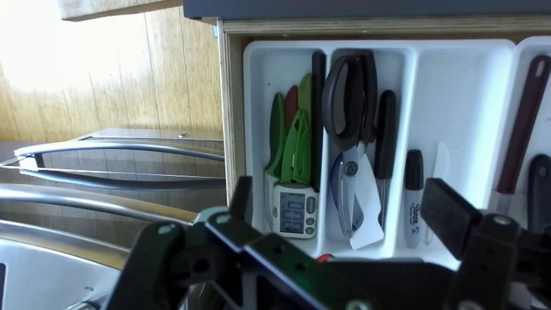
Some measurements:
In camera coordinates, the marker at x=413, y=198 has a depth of 41 centimetres.
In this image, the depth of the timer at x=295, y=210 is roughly 44 centimetres.
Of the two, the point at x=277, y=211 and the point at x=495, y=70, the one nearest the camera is the point at x=495, y=70.
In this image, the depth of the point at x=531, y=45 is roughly 31 centimetres.
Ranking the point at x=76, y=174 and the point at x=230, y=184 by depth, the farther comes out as the point at x=76, y=174.
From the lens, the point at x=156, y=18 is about 117 centimetres away.
